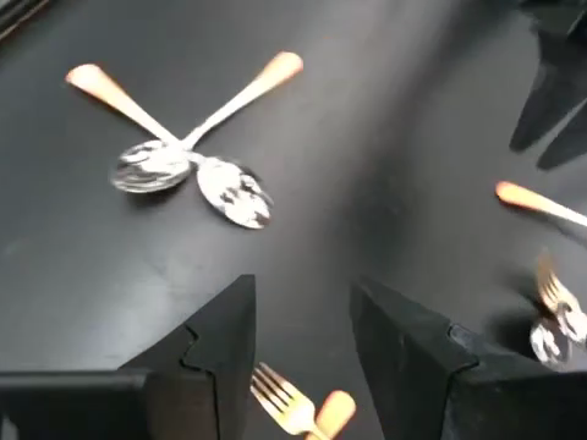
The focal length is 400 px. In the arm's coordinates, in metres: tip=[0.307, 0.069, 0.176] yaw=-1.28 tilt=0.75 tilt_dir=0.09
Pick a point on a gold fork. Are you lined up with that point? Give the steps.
Gold fork: at (286, 403)
Spot straight below the gripper: (236, 347)
Offset right in the image ≈ 0.036 m
Offset up in the image ≈ -0.037 m
Image right, in the arm's axes = (cos(yaw), sin(yaw)) = (cos(-1.28), sin(-1.28)) = (0.287, -0.958)
Image up, in the arm's axes = (-sin(yaw), cos(yaw)) = (0.958, 0.287)
Move = offset right × image right + offset up × image up = 0.036 × (0.287, -0.958) + (-0.037) × (0.958, 0.287) = (-0.025, -0.045) m
Target = tip + move = (0.307, 0.069) + (-0.025, -0.045) = (0.282, 0.024) m
Distance to move = √((-0.025)² + (-0.045)²) = 0.051 m
Lined up (within 0.02 m)? 0.051 ≥ 0.02, so no
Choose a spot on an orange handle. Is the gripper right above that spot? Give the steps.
Orange handle: at (339, 408)
Spot straight below the gripper: (236, 347)
Offset right in the image ≈ 0.072 m
Offset up in the image ≈ -0.039 m
Image right, in the arm's axes = (cos(yaw), sin(yaw)) = (cos(-1.28), sin(-1.28)) = (0.287, -0.958)
Image up, in the arm's axes = (-sin(yaw), cos(yaw)) = (0.958, 0.287)
Move = offset right × image right + offset up × image up = 0.072 × (0.287, -0.958) + (-0.039) × (0.958, 0.287) = (-0.017, -0.080) m
Target = tip + move = (0.307, 0.069) + (-0.017, -0.080) = (0.290, -0.011) m
Distance to move = √((-0.017)² + (-0.080)²) = 0.082 m
Lined up (within 0.02 m)? 0.082 ≥ 0.02, so no
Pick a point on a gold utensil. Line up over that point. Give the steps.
Gold utensil: at (559, 298)
Spot straight below the gripper: (236, 347)
Offset right in the image ≈ 0.271 m
Offset up in the image ≈ 0.042 m
Image right, in the arm's axes = (cos(yaw), sin(yaw)) = (cos(-1.28), sin(-1.28)) = (0.287, -0.958)
Image up, in the arm's axes = (-sin(yaw), cos(yaw)) = (0.958, 0.287)
Move = offset right × image right + offset up × image up = 0.271 × (0.287, -0.958) + 0.042 × (0.958, 0.287) = (0.118, -0.248) m
Target = tip + move = (0.307, 0.069) + (0.118, -0.248) = (0.425, -0.179) m
Distance to move = √(0.118² + (-0.248)²) = 0.275 m
Lined up to begin with (within 0.02 m)? 0.275 ≥ 0.02, so no
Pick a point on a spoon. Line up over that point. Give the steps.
Spoon: at (517, 196)
Spot straight below the gripper: (236, 347)
Offset right in the image ≈ 0.250 m
Offset up in the image ≈ 0.133 m
Image right, in the arm's axes = (cos(yaw), sin(yaw)) = (cos(-1.28), sin(-1.28)) = (0.287, -0.958)
Image up, in the arm's axes = (-sin(yaw), cos(yaw)) = (0.958, 0.287)
Move = offset right × image right + offset up × image up = 0.250 × (0.287, -0.958) + 0.133 × (0.958, 0.287) = (0.199, -0.201) m
Target = tip + move = (0.307, 0.069) + (0.199, -0.201) = (0.506, -0.132) m
Distance to move = √(0.199² + (-0.201)²) = 0.283 m
Lined up to begin with (within 0.02 m)? 0.283 ≥ 0.02, so no
